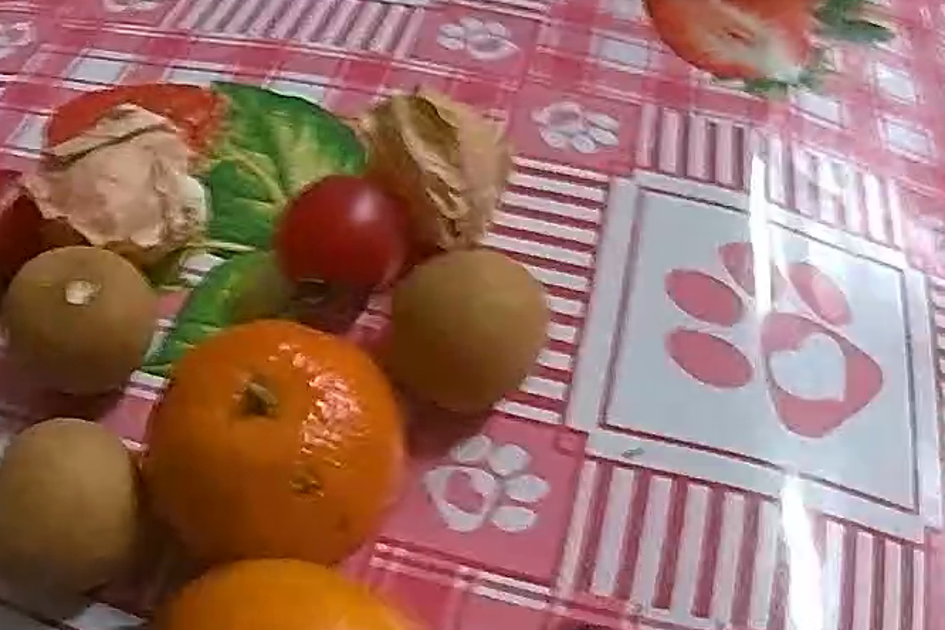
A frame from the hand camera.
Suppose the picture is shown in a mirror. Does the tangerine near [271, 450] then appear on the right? yes
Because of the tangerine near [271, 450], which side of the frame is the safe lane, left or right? right
